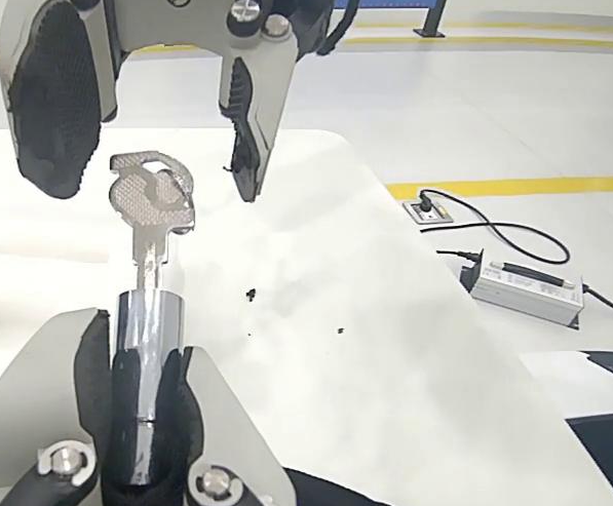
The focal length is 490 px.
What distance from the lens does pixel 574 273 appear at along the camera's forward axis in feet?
5.527

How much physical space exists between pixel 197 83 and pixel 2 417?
256.6 centimetres

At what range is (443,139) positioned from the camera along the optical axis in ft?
7.682

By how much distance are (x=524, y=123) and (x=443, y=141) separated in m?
0.479

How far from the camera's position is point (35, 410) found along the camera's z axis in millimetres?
81

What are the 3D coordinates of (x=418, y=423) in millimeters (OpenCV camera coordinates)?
(73, 109, 337)

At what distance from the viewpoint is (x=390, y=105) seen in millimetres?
2575

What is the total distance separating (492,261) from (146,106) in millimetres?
1514

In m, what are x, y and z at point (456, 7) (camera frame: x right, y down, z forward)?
(0.829, -1.406, 3.524)

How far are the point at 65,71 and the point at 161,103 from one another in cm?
227.5

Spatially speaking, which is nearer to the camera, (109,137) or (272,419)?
(272,419)

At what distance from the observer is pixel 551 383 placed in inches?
29.88

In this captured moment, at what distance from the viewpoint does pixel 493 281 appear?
4.703 ft

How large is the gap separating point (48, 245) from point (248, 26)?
0.261 metres

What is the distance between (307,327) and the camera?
15.41 inches

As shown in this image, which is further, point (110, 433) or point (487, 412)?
point (487, 412)

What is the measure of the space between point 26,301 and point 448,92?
8.989ft

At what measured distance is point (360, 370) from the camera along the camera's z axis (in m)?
0.367

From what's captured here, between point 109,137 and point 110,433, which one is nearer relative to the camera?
point 110,433

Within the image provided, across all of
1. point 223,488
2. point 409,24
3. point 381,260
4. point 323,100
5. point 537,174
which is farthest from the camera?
point 409,24

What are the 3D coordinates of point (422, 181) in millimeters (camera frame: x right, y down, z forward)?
(391, -242, 2025)

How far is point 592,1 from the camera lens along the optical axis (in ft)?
12.365

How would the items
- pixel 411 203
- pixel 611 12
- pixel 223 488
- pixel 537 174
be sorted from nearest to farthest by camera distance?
1. pixel 223 488
2. pixel 411 203
3. pixel 537 174
4. pixel 611 12
